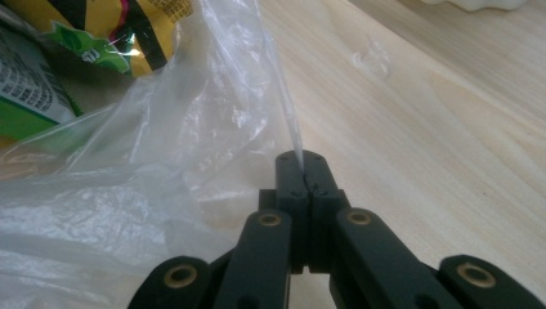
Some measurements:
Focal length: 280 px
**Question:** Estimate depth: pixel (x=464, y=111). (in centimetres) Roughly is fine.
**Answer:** The camera is 14 cm from pixel (x=464, y=111).

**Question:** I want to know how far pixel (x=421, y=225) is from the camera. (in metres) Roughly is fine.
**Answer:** Its depth is about 0.13 m.

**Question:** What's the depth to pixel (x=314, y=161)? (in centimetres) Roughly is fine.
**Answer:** The depth is 10 cm.

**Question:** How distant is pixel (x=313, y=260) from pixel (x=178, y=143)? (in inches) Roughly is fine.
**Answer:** Straight line: 3 in.

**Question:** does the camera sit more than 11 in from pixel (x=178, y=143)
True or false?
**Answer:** False.

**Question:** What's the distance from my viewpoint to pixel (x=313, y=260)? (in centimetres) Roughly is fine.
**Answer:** 8 cm or so.

